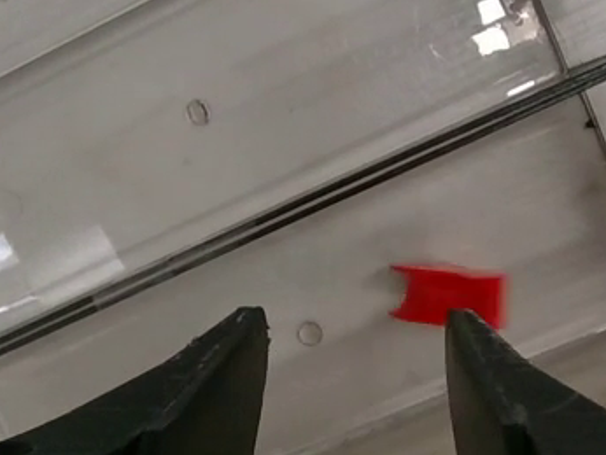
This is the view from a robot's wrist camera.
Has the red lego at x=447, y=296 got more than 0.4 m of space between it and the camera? No
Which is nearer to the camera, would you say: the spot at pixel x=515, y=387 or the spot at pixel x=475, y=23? The spot at pixel x=515, y=387
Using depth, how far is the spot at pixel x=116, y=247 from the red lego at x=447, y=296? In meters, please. 0.108 m
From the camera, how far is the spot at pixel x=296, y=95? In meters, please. 0.215 m
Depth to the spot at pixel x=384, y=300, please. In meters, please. 0.219 m
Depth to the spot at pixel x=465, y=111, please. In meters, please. 0.207 m
